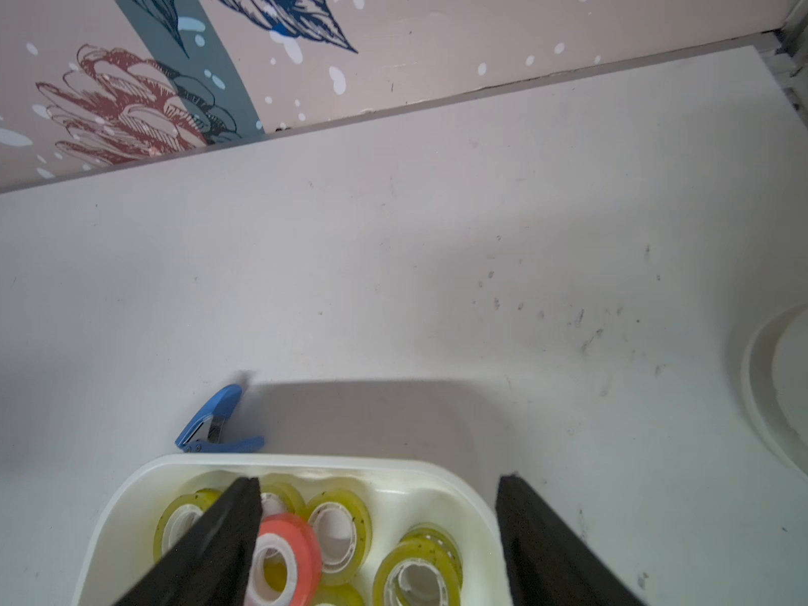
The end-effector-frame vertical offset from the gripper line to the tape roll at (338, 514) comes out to 14.5 cm down.
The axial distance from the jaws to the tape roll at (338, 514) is 8.9 cm.
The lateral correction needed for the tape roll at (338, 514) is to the left.
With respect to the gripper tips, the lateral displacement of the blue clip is 12.7 cm to the left.
